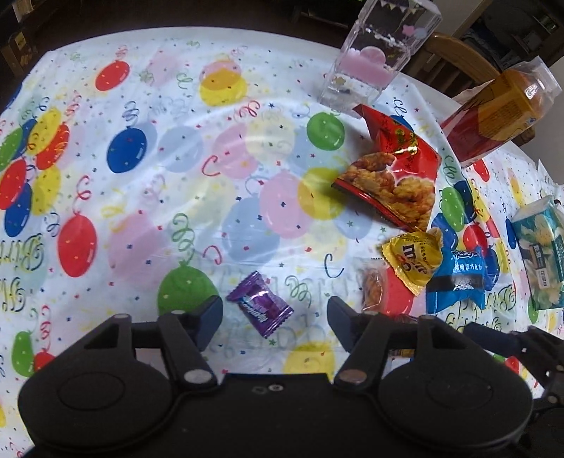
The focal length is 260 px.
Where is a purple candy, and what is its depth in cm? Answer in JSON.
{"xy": [263, 307], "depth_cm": 18.2}
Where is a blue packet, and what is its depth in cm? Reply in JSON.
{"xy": [459, 279], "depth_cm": 19.7}
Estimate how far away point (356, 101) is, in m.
0.223
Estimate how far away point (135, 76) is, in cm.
20.4
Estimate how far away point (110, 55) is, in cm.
20.5
